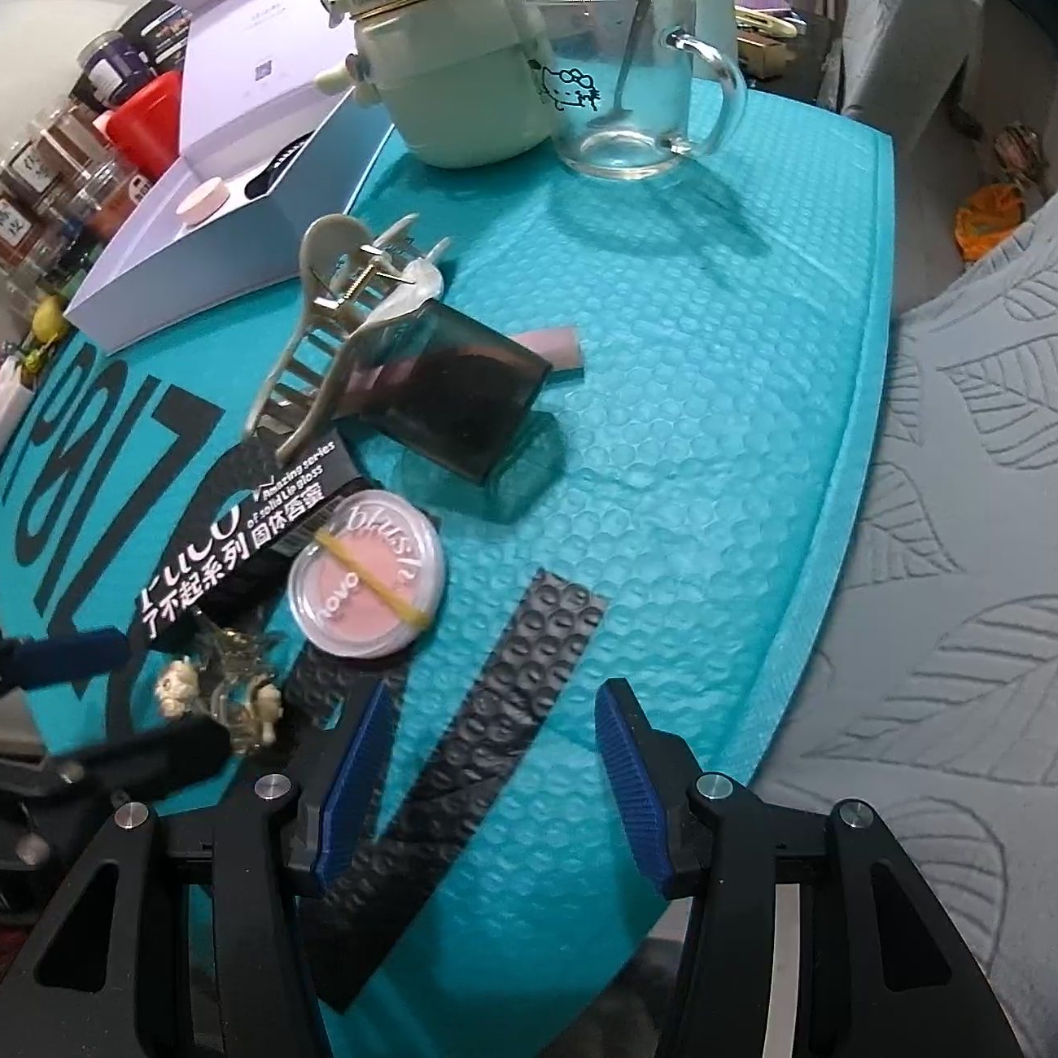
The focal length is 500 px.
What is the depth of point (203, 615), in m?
0.157
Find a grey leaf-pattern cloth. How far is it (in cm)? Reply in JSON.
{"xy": [894, 545], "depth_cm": 20.1}
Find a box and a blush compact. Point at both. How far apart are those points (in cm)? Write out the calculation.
Box: pixel (239, 560), depth ≈ 16.2 cm
Blush compact: pixel (365, 585), depth ≈ 15.5 cm
Gap in the image plane ≈ 5.1 cm
Depth gap = 16.2 - 15.5 = 0.7 cm
Straight-line distance = sqrt(gap in the image plane^2 + depth gap^2) = sqrt(5.1^2 + 0.7^2) = 5.1 cm
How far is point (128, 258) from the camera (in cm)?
28.1
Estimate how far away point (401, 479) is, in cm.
17.5
